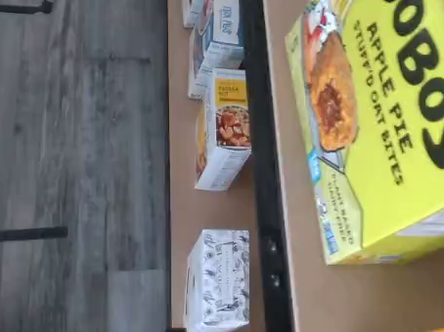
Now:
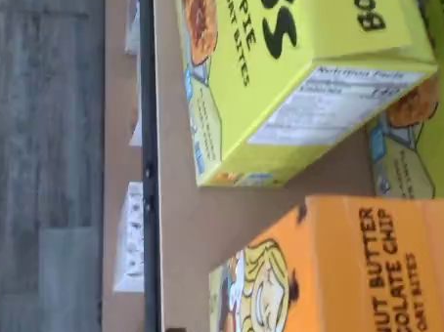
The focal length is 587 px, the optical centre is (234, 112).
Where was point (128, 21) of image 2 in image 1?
[192, 67]
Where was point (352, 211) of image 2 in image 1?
out of view
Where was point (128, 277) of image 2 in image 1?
[205, 325]
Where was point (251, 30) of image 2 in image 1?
[406, 136]
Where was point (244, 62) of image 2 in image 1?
[395, 162]
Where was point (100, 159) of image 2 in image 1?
[164, 202]
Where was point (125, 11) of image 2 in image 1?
[188, 56]
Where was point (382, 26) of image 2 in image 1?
out of view
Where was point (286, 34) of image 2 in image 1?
out of view
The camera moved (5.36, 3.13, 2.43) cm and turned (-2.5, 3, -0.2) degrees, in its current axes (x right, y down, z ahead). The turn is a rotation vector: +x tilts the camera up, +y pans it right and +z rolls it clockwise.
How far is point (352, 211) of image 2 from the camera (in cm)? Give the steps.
In image 1: out of view, so can't triangulate
Depth ≈ 16.6 cm
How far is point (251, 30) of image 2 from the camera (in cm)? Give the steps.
In image 1: (406, 136)
Lens distortion: small
Corrected for the turn = (406, 136) rotated by (2.5, -3, 0.2) degrees = (373, 111)
Parallax in x = 373 - 251 = 122 px
Pixels from centre = 373 - 234 = 139 px
Depth = (focal length · move right - pixels from centre · move ahead) / parallax = (587 · 5.36 - 139 · 2.43) / 122 = (3146.32 - 337.77) / 122 = 2808.55 / 122 = 23.0 cm
